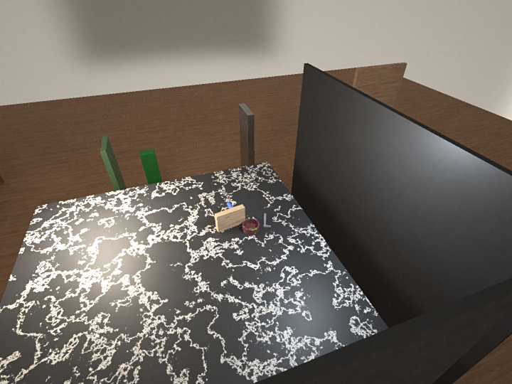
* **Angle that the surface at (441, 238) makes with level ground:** 90 deg
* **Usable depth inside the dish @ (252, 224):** 0.9 in
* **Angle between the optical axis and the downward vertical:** 52 deg
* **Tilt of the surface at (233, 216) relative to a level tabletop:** 90 deg
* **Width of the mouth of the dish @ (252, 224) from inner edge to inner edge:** 2.4 in
